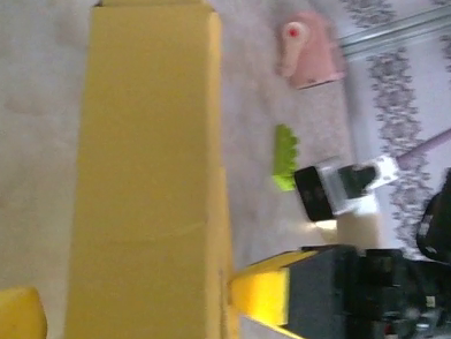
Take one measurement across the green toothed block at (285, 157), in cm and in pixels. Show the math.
Real span ≈ 6.7 cm
Endpoints: (284, 190), (287, 127)
Span in pixels = √((287 − 284)² + (190 − 127)²) = 63 px
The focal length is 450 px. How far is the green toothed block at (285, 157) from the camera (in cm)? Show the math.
Distance from the camera = focal length × real span / span in pixels = 450 × 6.7 / 63 = 47.9 cm
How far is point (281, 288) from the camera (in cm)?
26.4
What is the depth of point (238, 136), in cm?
39.6
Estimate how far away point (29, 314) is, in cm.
9.0
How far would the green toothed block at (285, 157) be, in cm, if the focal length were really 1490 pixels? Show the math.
Distance from the camera = focal length × real span / span in pixels = 1490 × 6.7 / 63 = 158.5 cm
